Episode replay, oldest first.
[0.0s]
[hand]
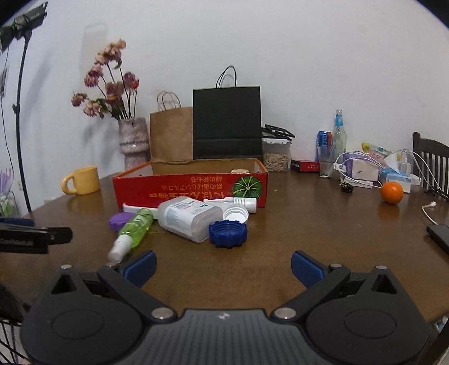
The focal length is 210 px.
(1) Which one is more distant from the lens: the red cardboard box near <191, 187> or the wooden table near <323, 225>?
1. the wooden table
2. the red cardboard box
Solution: 2
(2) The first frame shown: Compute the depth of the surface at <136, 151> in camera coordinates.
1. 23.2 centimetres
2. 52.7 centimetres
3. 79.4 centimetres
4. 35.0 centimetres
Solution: 3
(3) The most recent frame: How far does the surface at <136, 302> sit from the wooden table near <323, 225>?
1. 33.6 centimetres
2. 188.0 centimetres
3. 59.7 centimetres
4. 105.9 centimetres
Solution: 1
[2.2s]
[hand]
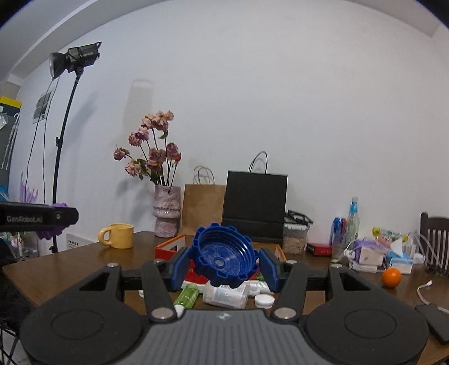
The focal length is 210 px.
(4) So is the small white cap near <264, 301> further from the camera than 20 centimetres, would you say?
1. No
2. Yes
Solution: 2
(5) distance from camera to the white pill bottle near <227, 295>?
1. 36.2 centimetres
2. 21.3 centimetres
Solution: 1
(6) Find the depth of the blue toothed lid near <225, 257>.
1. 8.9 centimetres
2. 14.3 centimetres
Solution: 2
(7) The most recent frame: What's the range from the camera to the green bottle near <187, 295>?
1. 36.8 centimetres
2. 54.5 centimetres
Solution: 1
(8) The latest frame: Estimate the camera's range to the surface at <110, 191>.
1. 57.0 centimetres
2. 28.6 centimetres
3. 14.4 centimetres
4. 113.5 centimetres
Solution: 4
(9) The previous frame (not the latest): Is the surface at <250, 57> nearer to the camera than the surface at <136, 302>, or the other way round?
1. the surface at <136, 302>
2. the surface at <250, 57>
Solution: 1
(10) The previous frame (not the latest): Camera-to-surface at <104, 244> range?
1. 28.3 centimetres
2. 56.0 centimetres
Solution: 1
